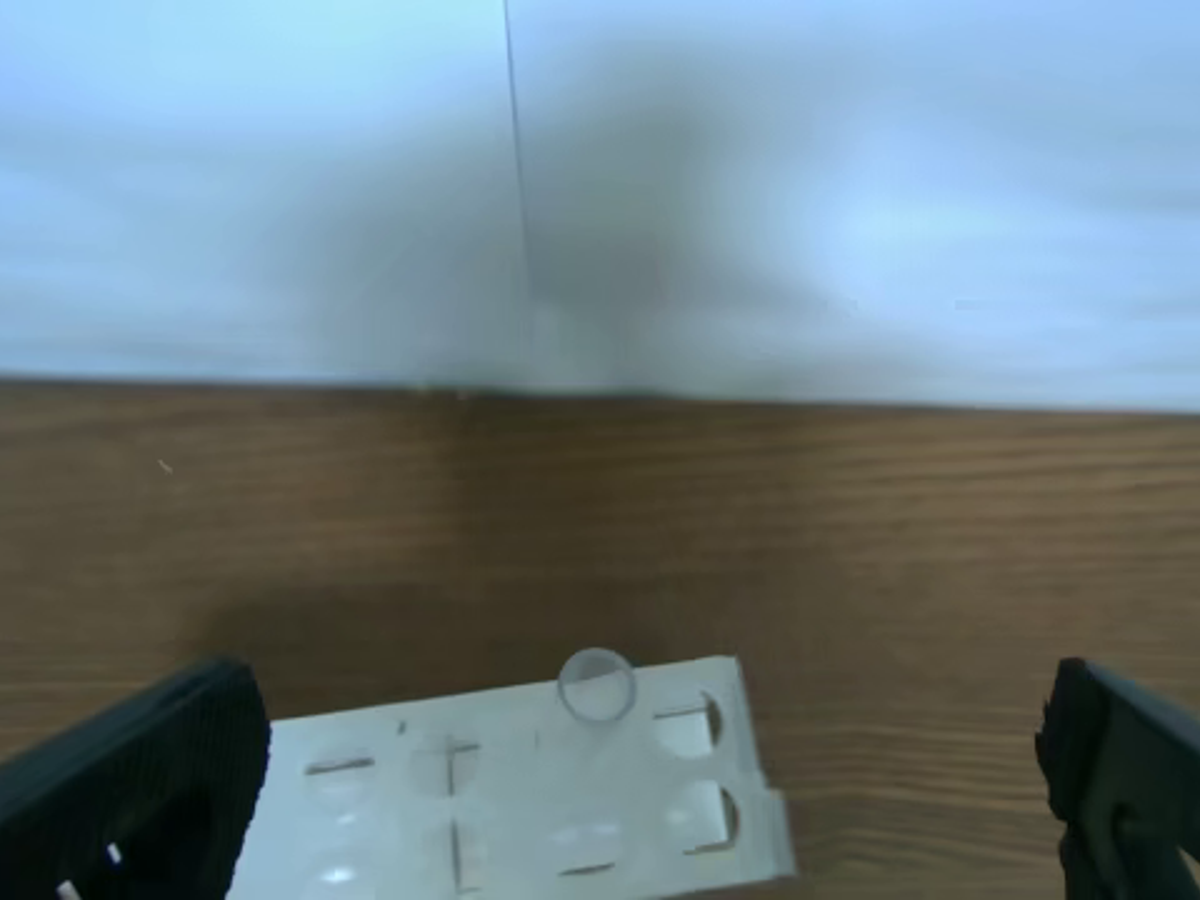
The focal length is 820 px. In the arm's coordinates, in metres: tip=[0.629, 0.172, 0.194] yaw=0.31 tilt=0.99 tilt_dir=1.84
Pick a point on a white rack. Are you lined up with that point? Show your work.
White rack: at (503, 801)
Going straight down, the gripper lands at: (625, 803)
Error right in the image ≈ -0.028 m
Error up in the image ≈ 0.000 m
Image right, in the arm's axes = (cos(yaw), sin(yaw)) = (cos(0.31), sin(0.31)) = (0.952, 0.305)
Image up, in the arm's axes = (-sin(yaw), cos(yaw)) = (-0.305, 0.952)
Move = error right × image right + error up × image up = -0.028 × (0.952, 0.305) + 0.000 × (-0.305, 0.952) = (-0.027, -0.009) m
New position = tip + move = (0.629, 0.172) + (-0.027, -0.009) = (0.602, 0.163) m
Length of the move = √((-0.027)² + (-0.009)²) = 0.028 m
Lined up (within 0.02 m)? 0.028 ≥ 0.02, so no
